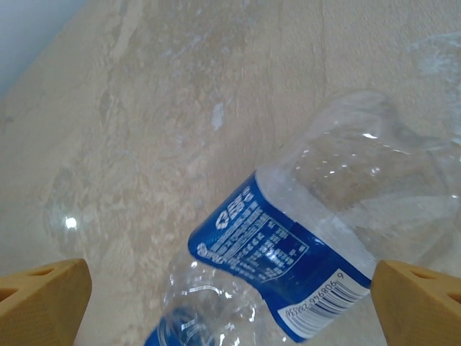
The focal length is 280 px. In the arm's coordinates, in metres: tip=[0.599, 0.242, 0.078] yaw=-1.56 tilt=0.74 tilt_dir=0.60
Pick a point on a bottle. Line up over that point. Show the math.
Bottle: at (357, 194)
Going straight down, the gripper lands at: (243, 268)
Error right in the image ≈ 0.036 m
Error up in the image ≈ 0.028 m
Image right, in the arm's axes = (cos(yaw), sin(yaw)) = (cos(-1.56), sin(-1.56)) = (0.011, -1.000)
Image up, in the arm's axes = (-sin(yaw), cos(yaw)) = (1.000, 0.011)
Move = error right * image right + error up * image up = 0.036 * (0.011, -1.000) + 0.028 * (1.000, 0.011) = (0.028, -0.036) m
Goal = tip + move = (0.599, 0.242) + (0.028, -0.036) = (0.627, 0.206) m
Length of the move = sqrt(0.028^2 + (-0.036)^2) = 0.046 m
Lined up already (within 0.02 m)? 0.046 >= 0.02, so no
